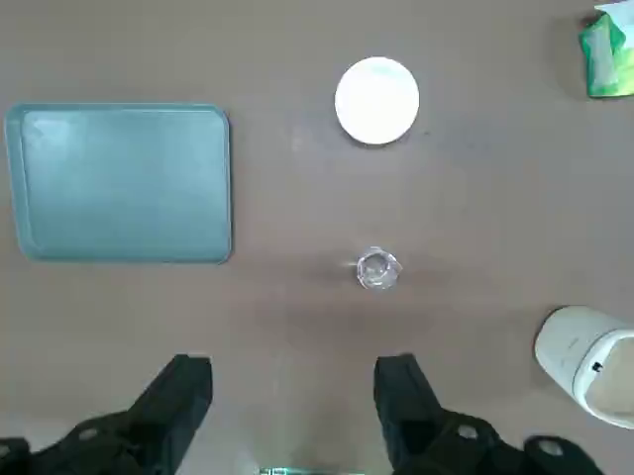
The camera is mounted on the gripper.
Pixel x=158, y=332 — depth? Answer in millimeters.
About 651 millimeters.

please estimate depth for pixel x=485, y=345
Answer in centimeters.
About 64.2 centimeters.

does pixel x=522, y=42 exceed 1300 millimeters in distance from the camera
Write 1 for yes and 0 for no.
0

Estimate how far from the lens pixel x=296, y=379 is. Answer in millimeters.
About 659 millimeters.

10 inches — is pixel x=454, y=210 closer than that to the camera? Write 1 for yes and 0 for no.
0

